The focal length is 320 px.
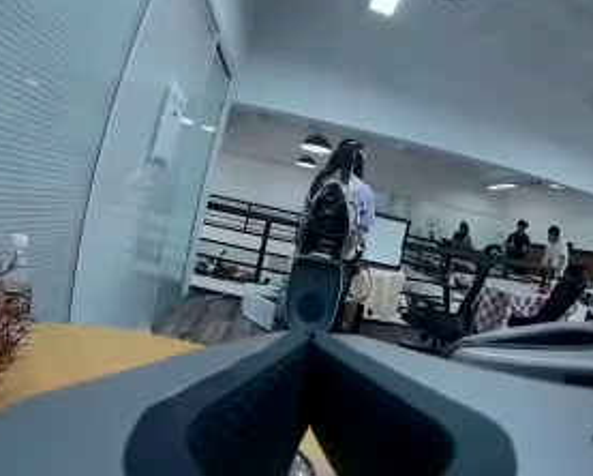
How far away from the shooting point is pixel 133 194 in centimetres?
162.3

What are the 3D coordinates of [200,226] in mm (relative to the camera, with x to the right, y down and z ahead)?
(-979, -106, 3234)

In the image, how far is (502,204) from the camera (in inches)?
185.01

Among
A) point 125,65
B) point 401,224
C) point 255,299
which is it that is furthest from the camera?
point 255,299

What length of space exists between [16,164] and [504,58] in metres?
4.78

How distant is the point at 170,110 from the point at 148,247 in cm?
90.7

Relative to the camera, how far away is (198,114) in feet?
7.62

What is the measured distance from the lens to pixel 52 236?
3.359ft

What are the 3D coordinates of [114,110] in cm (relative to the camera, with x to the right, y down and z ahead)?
(-76.9, -50.8, 118.0)

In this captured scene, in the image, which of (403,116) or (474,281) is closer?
(474,281)

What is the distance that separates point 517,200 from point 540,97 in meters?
1.83

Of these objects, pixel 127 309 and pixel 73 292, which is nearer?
pixel 73 292

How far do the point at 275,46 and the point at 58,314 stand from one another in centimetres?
322.3

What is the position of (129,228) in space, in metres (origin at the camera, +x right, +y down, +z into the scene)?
(-0.916, -0.032, 1.681)

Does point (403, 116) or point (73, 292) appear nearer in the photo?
point (73, 292)

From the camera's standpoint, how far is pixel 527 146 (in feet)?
11.45

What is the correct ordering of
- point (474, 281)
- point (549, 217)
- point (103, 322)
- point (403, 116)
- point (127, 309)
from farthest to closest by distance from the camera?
point (549, 217), point (403, 116), point (474, 281), point (127, 309), point (103, 322)

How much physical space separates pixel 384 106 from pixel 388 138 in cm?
37.1

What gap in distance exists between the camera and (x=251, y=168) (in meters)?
4.90

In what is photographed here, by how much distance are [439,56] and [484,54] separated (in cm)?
66.3

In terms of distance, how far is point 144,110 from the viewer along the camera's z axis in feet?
4.76

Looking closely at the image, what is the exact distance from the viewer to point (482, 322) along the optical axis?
103.96 inches

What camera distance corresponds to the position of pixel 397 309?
100.28 inches
